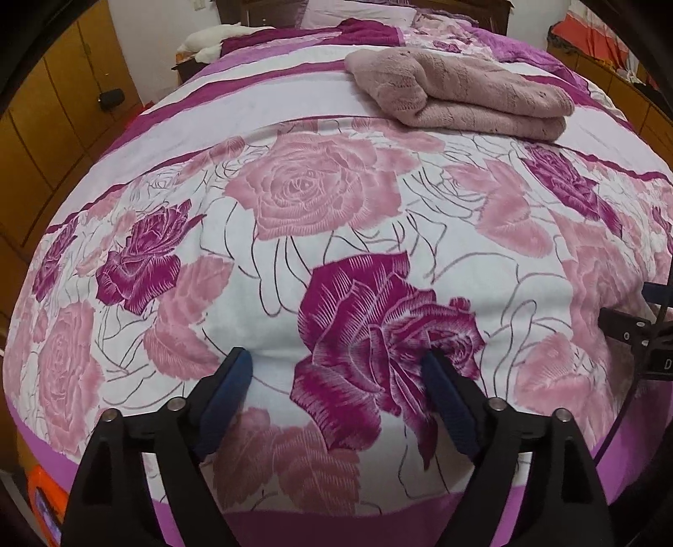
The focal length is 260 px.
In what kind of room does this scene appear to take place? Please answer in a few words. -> A bedroom
Depth estimate for the point at (526,212), please. Answer in centimetres. Return JSON. -> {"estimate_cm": 13.2}
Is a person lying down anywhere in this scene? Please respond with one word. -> No
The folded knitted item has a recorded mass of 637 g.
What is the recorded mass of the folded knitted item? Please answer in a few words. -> 637 g
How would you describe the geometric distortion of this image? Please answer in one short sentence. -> The image shows strong wide-angle distortion, with straight edges appearing curved.
